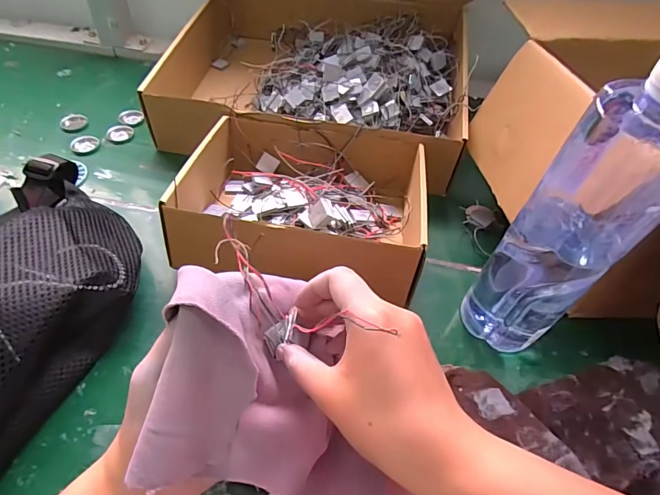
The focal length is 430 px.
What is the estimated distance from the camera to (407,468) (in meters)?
0.20

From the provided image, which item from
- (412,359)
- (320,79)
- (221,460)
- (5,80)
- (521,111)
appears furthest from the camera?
(5,80)

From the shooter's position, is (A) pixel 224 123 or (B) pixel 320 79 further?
(B) pixel 320 79

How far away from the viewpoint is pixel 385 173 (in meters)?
0.46

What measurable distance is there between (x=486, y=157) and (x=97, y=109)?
49.3cm

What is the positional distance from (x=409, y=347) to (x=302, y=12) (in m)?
0.59

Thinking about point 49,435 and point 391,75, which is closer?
point 49,435

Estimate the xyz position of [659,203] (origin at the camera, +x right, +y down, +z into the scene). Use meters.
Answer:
(0.158, -0.021, 0.215)

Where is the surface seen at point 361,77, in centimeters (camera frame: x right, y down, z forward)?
(3.7, -20.7, 52.4)

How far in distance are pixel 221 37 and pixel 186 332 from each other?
559 millimetres

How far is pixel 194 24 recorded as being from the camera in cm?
54.9

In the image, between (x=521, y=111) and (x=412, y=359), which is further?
(x=521, y=111)

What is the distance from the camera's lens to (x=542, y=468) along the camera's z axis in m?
0.20

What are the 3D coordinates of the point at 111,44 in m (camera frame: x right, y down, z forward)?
(-0.339, -0.315, 0.648)

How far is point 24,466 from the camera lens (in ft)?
0.87

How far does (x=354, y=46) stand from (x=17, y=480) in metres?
0.56

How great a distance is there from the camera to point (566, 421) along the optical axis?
0.32 m

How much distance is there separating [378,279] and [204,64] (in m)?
0.45

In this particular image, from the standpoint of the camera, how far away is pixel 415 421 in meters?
0.20

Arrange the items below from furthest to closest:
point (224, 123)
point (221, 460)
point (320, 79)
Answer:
point (320, 79) > point (224, 123) > point (221, 460)

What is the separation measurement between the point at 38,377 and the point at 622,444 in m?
0.40

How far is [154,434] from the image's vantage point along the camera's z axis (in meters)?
0.20

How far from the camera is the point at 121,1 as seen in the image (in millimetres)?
616
